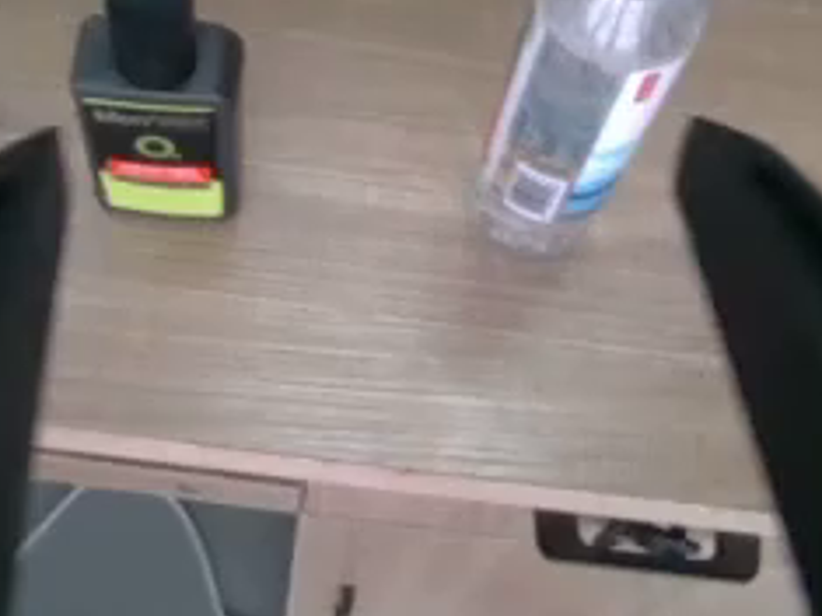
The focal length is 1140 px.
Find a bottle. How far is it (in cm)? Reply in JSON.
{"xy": [617, 15], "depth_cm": 33.1}
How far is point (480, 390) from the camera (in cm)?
46.8
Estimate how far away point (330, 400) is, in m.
0.465
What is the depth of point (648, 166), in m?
0.515
